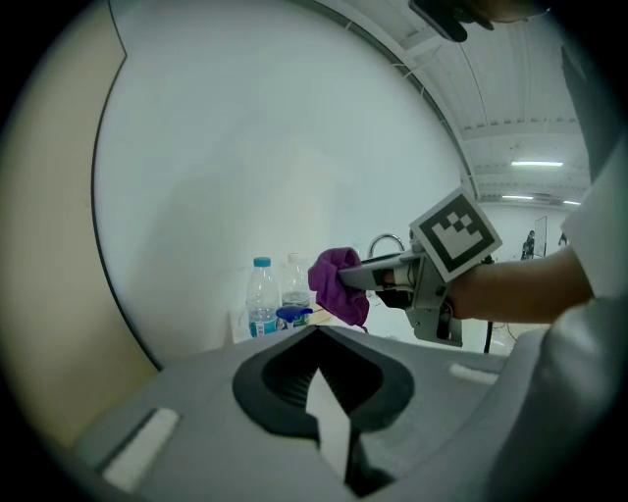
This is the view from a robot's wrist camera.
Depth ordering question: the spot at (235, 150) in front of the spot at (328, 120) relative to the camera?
Yes.
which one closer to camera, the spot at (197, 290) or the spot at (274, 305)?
The spot at (274, 305).
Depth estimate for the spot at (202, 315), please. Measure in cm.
34.4 centimeters.
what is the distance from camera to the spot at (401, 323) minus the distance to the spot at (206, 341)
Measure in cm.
23.9 centimeters.
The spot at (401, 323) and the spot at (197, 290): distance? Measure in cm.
79.7 centimeters.
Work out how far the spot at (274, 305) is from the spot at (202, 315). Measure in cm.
26.0 centimeters.
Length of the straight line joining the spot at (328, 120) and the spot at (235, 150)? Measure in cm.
38.7 centimeters.
